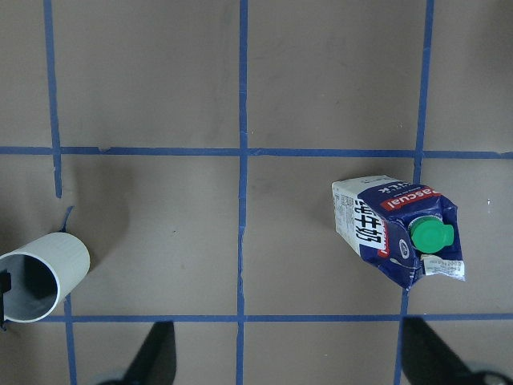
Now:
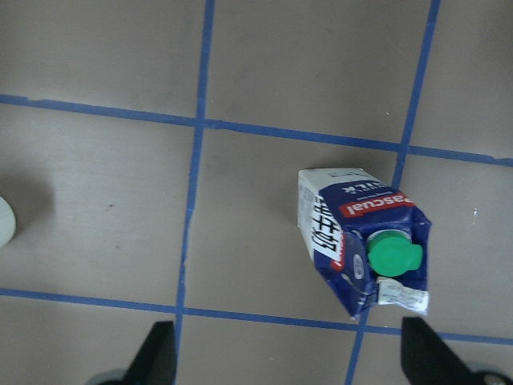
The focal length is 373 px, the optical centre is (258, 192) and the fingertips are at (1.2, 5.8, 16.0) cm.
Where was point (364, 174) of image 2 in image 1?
[390, 178]
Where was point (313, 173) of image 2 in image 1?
[345, 183]
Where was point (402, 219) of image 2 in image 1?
[433, 206]
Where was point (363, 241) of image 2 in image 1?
[405, 227]
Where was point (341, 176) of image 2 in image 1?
[373, 182]
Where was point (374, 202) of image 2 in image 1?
[408, 196]
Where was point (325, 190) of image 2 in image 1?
[364, 193]
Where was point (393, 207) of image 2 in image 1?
[424, 198]
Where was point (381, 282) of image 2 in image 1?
[425, 259]
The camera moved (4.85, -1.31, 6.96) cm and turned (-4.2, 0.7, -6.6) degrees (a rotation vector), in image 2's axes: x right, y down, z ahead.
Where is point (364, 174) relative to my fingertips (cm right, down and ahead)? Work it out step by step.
Match in image 1: (390, 178)
Lens distortion: small
Without the rotation = (390, 178) rotated by (4.2, -0.7, 6.6) degrees = (388, 166)
Disparity in x = 388 - 364 = 24 px
Pixels from centre = 388 - 258 = 130 px
Depth = (focal length * move right - pixels from centre * move ahead) / disparity = (373 * 4.85 - 130 * 6.96) / 24 = (1809.05 - 904.8) / 24 = 904.25 / 24 = 37.7 cm
Right of the camera = (x - centre x) * depth / focal length = (364 - 258) * 37.7 / 373 = 10.7 cm
Down from the camera = (y - centre y) * depth / focal length = (174 - 192) * 37.7 / 373 = -1.8 cm
Offset = (right, down, depth) - fingertips = (10.7, -1.8, 37.7) - (1.2, 5.8, 16.0) = (9.5, -7.6, 21.7) cm
If I closed now, would that point be between the fingertips? no
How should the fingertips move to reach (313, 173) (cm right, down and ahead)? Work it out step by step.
Match in image 1: (345, 183)
Lens distortion: small
Without the rotation = (345, 183) rotated by (4.2, -0.7, 6.6) degrees = (343, 165)
Disparity in x = 343 - 313 = 30 px
Pixels from centre = 343 - 258 = 85 px
Depth = (focal length * move right - pixels from centre * move ahead) / disparity = (373 * 4.85 - 85 * 6.96) / 30 = (1809.05 - 591.6) / 30 = 1217.45 / 30 = 40.6 cm
Right of the camera = (x - centre x) * depth / focal length = (313 - 258) * 40.6 / 373 = 6.0 cm
Down from the camera = (y - centre y) * depth / focal length = (173 - 192) * 40.6 / 373 = -2.1 cm
Offset = (right, down, depth) - fingertips = (6.0, -2.1, 40.6) - (1.2, 5.8, 16.0) = (4.8, -7.9, 24.6) cm
If I closed now, would that point be between the fingertips? no
